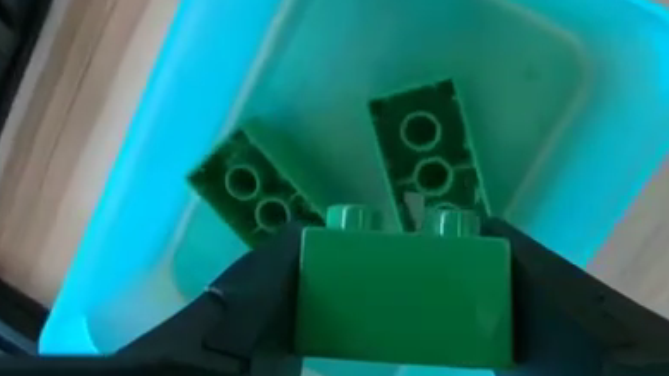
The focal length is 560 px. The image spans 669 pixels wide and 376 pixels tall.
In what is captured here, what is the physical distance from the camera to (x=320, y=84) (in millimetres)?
212

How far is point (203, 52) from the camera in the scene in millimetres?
182

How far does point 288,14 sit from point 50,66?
10.5 cm

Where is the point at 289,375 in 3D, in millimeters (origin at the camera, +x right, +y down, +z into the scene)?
(-7, 28, 86)

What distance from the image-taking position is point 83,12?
0.223 metres

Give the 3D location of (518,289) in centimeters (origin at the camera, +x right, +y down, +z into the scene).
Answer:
(2.7, 1.5, 8.2)

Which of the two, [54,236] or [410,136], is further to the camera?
[54,236]

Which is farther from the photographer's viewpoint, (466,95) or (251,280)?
(466,95)

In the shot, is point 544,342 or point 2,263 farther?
point 2,263

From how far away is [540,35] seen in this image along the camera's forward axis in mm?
192

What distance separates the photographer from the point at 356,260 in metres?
0.082

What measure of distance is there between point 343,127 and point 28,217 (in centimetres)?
15.1

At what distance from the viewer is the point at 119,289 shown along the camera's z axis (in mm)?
220

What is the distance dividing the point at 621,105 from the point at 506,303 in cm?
13.7

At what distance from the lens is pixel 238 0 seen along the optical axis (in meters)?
0.184

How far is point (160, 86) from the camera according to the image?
157mm

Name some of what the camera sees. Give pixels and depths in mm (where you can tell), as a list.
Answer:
- green tray (614, 28)
- green block (403, 292): 81 mm

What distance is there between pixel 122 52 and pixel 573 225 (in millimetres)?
186
